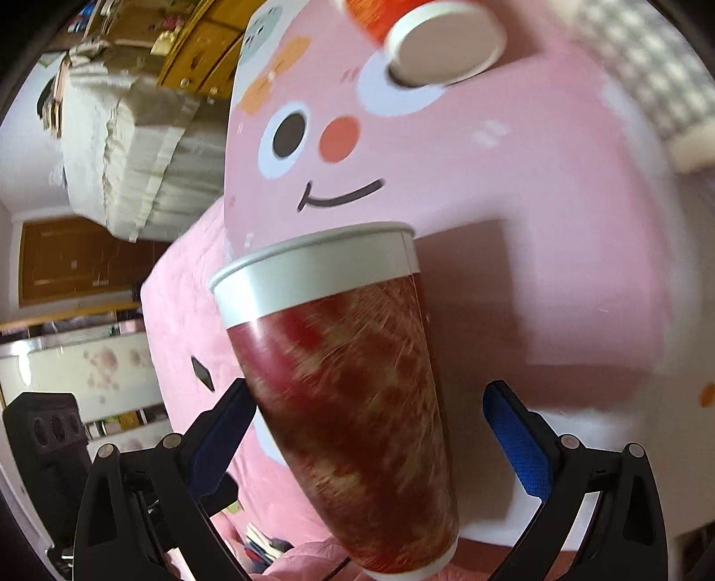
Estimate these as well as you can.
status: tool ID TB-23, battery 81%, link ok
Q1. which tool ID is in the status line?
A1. Tool ID TB-23

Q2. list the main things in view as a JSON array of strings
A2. ["dark red patterned cup with a white rim", "orange-red and white cup", "pink surface with a cartoon face", "grey and white checked item", "black gripper fingers", "yellow drawers", "brown wooden door"]

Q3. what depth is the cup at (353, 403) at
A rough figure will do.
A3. 78 mm

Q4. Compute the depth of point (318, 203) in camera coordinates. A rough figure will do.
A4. 194 mm

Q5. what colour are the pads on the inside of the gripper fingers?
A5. The inner pads are blue.

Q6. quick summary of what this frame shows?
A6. A gripper's two fingers are on either side of a dark red patterned cup above a pink surface with a smiling cartoon face, with another cup nearby and a room in the background.

